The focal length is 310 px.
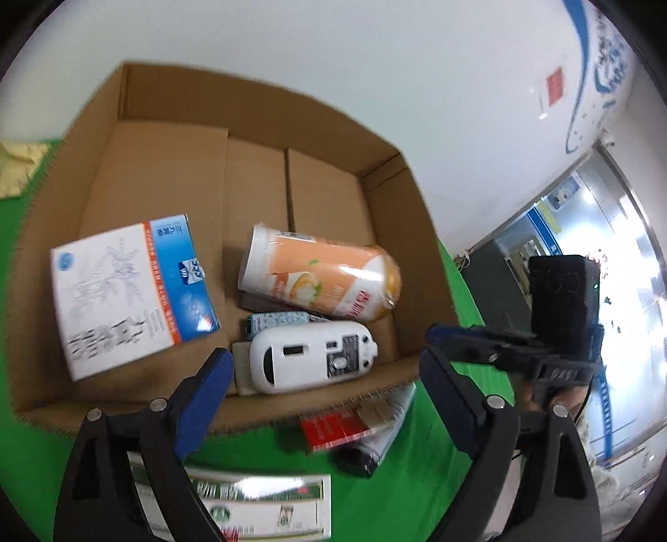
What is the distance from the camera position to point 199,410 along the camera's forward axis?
0.074 m

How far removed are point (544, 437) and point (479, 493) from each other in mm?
26

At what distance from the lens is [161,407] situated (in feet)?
0.218

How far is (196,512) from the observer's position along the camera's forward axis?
0.131 ft

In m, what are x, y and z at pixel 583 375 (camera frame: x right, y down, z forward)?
(0.171, 0.065, 0.156)

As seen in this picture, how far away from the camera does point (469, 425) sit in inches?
2.56

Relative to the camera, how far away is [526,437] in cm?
6.1

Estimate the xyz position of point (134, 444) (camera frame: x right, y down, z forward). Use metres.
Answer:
(-0.050, 0.040, 0.056)

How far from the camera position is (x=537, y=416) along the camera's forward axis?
6.6 centimetres

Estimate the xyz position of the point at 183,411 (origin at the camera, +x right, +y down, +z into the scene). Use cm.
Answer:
(-3.9, 3.3, 6.6)

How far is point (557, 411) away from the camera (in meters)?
0.063

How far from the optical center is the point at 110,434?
5.4 cm

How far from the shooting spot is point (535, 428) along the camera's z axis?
62 millimetres
